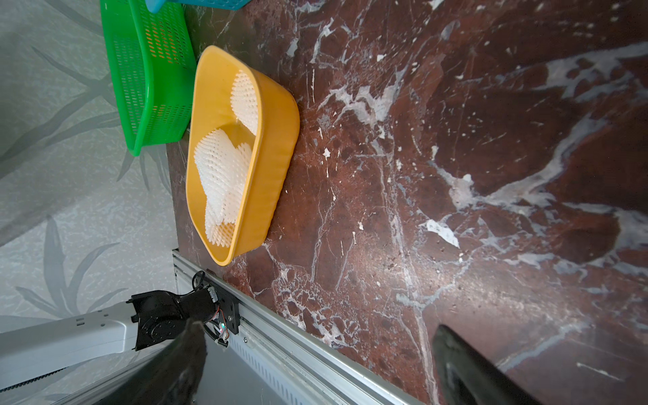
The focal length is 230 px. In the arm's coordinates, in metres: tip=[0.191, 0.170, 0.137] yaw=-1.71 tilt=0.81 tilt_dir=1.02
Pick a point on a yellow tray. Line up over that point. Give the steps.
Yellow tray: at (273, 142)
Spot straight below the gripper: (427, 249)
Gap right in the image: about -0.146 m
Gap up in the image: about 0.084 m
Image right, in the arm's axes = (cos(yaw), sin(yaw)) = (cos(-1.71), sin(-1.71)) = (-0.139, -0.990)
Image up, in the arm's axes = (-sin(yaw), cos(yaw)) = (0.990, -0.139)
Move = gap right * image right + gap up * image up = -0.146 * (-0.139, -0.990) + 0.084 * (0.990, -0.139) = (0.103, 0.133) m
New position = tip + move = (0.191, 0.170) + (0.103, 0.133) = (0.294, 0.303) m
Length of the move = sqrt(0.103^2 + 0.133^2) = 0.168 m
Lined up to begin with (within 0.02 m)? 0.168 >= 0.02, so no
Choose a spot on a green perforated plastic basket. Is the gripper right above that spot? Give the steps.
Green perforated plastic basket: at (152, 61)
Spot straight below the gripper: (427, 249)
Gap right in the image: about -0.392 m
Gap up in the image: about 0.207 m
Image right, in the arm's axes = (cos(yaw), sin(yaw)) = (cos(-1.71), sin(-1.71)) = (-0.139, -0.990)
Image up, in the arm's axes = (-sin(yaw), cos(yaw)) = (0.990, -0.139)
Move = gap right * image right + gap up * image up = -0.392 * (-0.139, -0.990) + 0.207 * (0.990, -0.139) = (0.259, 0.359) m
New position = tip + move = (0.191, 0.170) + (0.259, 0.359) = (0.450, 0.529) m
Length of the move = sqrt(0.259^2 + 0.359^2) = 0.443 m
Lined up (within 0.02 m)? 0.443 >= 0.02, so no
